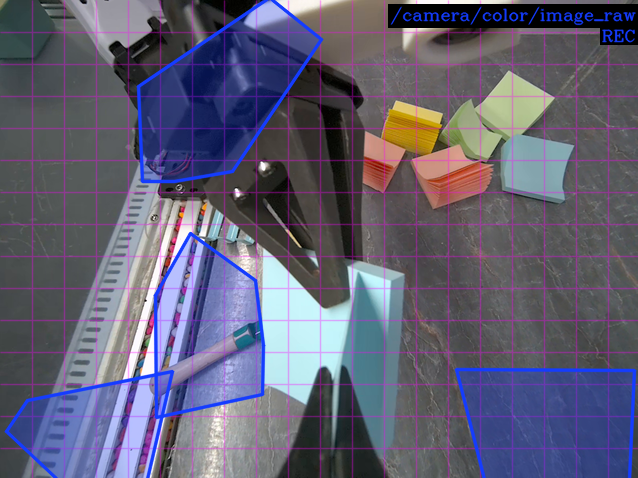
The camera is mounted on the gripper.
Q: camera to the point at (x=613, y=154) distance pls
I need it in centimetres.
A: 37.2 centimeters
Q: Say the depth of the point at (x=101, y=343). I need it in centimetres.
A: 32.1 centimeters
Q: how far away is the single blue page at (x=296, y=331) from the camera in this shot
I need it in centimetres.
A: 13.5 centimeters
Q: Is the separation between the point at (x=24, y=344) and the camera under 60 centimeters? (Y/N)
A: Y
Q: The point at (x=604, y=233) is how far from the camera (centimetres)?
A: 33.2 centimeters
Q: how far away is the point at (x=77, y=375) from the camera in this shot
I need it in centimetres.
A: 31.0 centimeters
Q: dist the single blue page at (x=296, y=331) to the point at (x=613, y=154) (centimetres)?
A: 52.6 centimeters
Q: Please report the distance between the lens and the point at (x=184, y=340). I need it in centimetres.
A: 32.0 centimeters
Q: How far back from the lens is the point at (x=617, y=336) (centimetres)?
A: 28.9 centimeters
